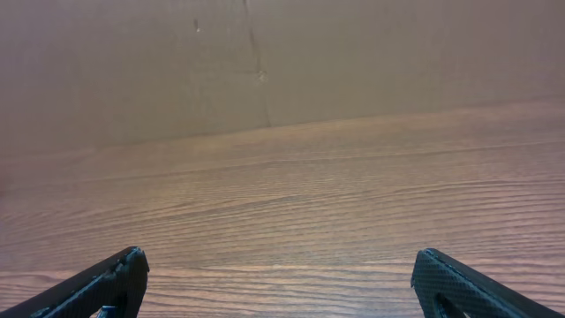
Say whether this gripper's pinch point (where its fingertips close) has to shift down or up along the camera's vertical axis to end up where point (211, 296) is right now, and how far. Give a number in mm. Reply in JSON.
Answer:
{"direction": "down", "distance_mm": 106}

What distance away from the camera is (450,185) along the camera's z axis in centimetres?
37.8

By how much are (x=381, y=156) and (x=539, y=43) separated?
0.37 metres

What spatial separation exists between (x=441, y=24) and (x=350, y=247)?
0.44 meters

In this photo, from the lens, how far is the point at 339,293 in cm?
27.0

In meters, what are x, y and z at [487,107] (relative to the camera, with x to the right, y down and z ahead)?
(0.408, -0.099, 0.556)

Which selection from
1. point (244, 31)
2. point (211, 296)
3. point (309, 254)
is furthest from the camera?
point (244, 31)

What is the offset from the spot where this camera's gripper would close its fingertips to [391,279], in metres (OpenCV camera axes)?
(0.108, 0.082, 0.179)

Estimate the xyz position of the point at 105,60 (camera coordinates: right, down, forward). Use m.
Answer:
(-0.359, -0.200, 0.585)

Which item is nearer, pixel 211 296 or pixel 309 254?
pixel 211 296

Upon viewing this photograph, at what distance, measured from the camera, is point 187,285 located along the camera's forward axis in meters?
0.30

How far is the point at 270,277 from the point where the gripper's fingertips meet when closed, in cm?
22.2

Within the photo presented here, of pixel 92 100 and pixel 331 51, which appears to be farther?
pixel 92 100

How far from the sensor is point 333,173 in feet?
1.46

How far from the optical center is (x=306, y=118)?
2.037 ft

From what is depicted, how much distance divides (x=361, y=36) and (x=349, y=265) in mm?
414

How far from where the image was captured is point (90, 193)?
0.51 meters

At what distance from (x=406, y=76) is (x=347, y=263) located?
41.4 centimetres

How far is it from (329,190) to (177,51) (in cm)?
40.7

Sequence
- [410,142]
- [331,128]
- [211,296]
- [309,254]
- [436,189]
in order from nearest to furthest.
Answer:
[211,296] < [309,254] < [436,189] < [410,142] < [331,128]

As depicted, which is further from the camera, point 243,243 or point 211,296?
point 243,243

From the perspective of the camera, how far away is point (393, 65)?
548 mm

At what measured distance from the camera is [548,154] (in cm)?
40.1

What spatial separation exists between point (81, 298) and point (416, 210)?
0.35 meters

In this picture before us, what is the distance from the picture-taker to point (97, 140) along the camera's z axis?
69.2 cm

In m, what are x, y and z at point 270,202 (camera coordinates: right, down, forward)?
(-0.013, 0.064, 0.407)

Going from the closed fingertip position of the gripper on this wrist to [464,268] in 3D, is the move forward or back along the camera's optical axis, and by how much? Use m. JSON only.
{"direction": "back", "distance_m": 0.020}
